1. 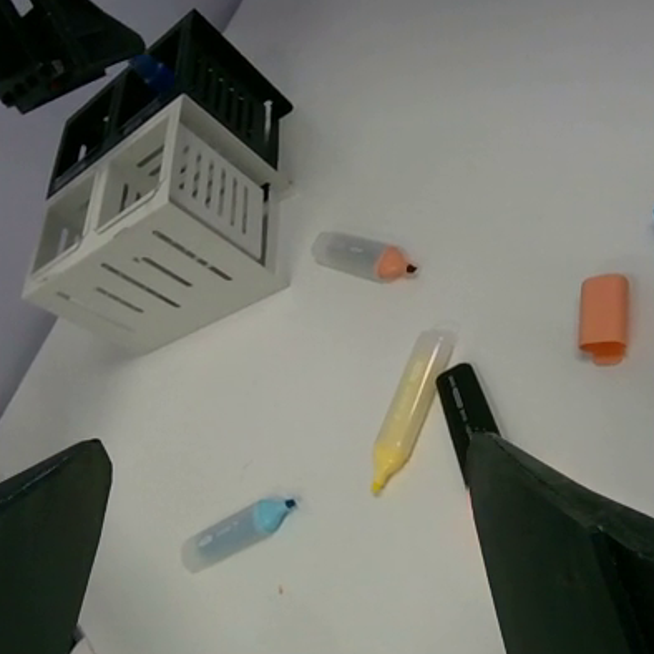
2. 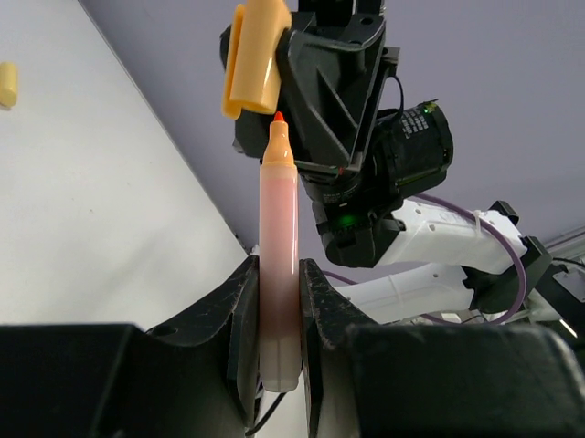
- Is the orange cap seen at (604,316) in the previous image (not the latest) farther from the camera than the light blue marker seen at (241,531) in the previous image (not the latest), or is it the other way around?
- the light blue marker
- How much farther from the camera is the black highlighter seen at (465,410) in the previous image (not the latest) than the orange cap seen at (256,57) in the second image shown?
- 23.5 centimeters
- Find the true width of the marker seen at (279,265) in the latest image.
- 1.3 centimeters
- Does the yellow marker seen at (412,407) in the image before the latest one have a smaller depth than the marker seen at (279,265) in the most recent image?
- no
